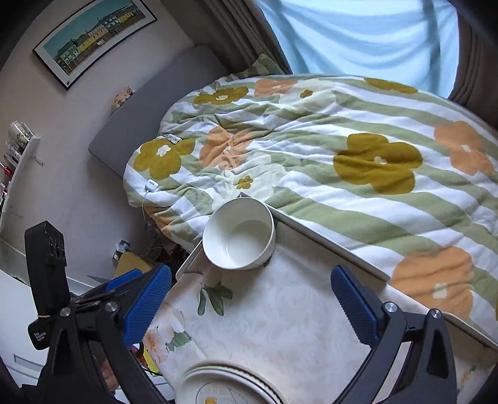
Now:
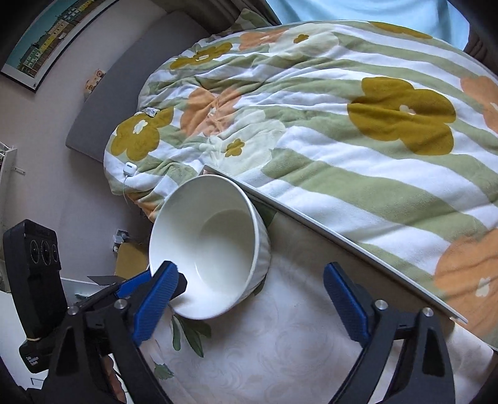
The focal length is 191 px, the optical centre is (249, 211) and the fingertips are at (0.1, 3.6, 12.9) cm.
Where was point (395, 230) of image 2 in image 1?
[359, 247]
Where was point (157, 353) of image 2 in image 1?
[178, 322]
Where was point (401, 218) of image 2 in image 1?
[364, 239]
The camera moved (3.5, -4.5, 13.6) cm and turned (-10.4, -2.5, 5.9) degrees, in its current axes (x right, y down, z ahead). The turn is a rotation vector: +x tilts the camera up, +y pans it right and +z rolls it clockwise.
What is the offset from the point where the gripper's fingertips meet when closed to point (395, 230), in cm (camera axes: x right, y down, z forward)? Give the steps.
In image 1: (359, 247)
Lens distortion: large, but it has little effect on this depth
With the camera's turn undone = (359, 247) rotated by (10.4, 2.5, -5.9) degrees = (370, 200)
Parallax in y = 200 - 230 = -30 px
Pixels from centre = 200 - 211 = -11 px
Depth = (focal length * move down - pixels from centre * move ahead) / parallax = (191 * (-4.5) - (-11) * 13.6) / (-30) = (-859.5 - (-149.6)) / (-30) = -709.9 / (-30) = 23.7 cm
Right of the camera: about 23.2 cm
Down from the camera: about 3.0 cm
From the fingertips = (right, down, depth) - fingertips = (23.2, 3.0, 23.7) - (0.1, 3.6, 12.9) = (23.1, -0.6, 10.8) cm
Between the fingers? no
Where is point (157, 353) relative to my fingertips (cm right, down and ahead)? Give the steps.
In image 1: (178, 322)
Lens distortion: too large to triangulate
Estimated depth: about 18.9 cm
Right of the camera: about -13.1 cm
Down from the camera: about 20.1 cm
From the fingertips = (right, down, depth) - fingertips = (-13.1, 20.1, 18.9) - (0.1, 3.6, 12.9) = (-13.2, 16.5, 6.0) cm
Between the fingers? no
